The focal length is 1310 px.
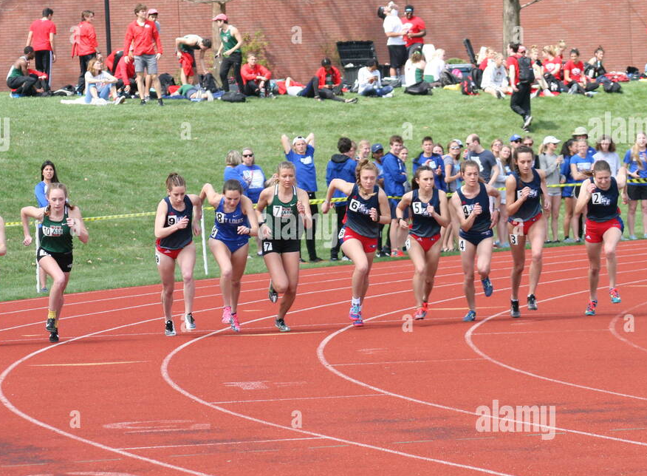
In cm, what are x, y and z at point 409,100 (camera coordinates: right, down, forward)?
(224, -359, 3422)

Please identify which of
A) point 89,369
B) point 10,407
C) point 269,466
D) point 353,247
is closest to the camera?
point 269,466

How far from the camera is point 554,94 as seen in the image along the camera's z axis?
35.5m

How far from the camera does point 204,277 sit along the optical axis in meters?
21.4

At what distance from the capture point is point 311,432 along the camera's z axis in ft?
32.3

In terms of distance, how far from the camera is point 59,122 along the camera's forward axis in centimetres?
2963

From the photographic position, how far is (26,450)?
9.31 m

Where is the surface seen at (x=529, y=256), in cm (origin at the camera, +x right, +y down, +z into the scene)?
(379, 33, 2420)

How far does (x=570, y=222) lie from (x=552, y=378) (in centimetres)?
1286

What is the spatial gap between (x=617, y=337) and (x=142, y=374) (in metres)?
5.34

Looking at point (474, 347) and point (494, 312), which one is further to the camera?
point (494, 312)

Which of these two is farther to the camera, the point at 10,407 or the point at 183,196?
the point at 183,196

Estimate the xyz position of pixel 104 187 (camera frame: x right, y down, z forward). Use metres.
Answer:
(-4.42, -1.02, 26.32)

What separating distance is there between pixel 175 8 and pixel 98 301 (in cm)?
2544

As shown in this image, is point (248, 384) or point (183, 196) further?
point (183, 196)

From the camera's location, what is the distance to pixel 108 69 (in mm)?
33078

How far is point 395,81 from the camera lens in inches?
1426

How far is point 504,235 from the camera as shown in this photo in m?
24.4

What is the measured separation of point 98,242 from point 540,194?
10.4m

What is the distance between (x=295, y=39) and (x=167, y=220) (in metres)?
29.5

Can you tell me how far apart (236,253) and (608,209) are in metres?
4.67

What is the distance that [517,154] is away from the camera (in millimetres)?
15672

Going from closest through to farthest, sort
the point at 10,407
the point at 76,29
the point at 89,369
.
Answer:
1. the point at 10,407
2. the point at 89,369
3. the point at 76,29
